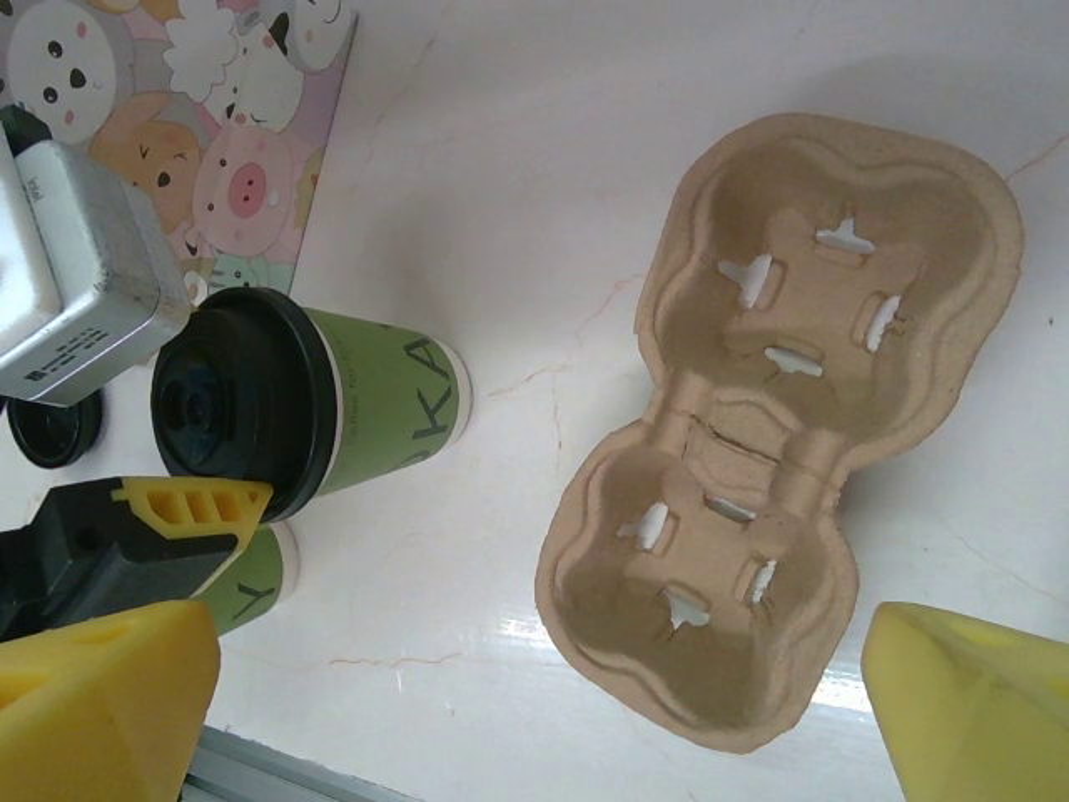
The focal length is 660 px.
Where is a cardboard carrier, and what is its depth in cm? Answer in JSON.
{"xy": [784, 418], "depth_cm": 21.5}
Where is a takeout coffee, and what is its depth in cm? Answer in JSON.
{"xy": [341, 418], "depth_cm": 23.4}
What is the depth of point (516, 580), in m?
0.32
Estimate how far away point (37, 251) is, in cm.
12.5
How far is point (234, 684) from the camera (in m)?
0.42
